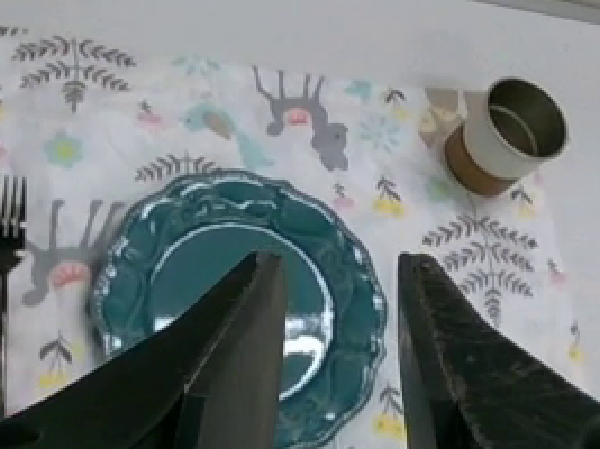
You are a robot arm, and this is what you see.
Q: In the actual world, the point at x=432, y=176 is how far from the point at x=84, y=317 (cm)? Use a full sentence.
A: The distance separating the point at x=432, y=176 and the point at x=84, y=317 is roughly 30.7 centimeters.
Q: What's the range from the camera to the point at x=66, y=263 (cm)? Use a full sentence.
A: In camera coordinates, the point at x=66, y=263 has a depth of 59.2 centimeters.
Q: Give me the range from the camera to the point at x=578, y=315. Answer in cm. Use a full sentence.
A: From the viewpoint of this photo, the point at x=578, y=315 is 72.8 centimeters away.
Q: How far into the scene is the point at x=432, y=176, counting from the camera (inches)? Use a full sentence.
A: Looking through the camera, the point at x=432, y=176 is about 28.8 inches away.
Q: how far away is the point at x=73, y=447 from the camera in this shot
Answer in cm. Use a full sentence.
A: The point at x=73, y=447 sits 7.1 centimeters from the camera.
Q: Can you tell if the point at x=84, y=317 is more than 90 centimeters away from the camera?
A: No
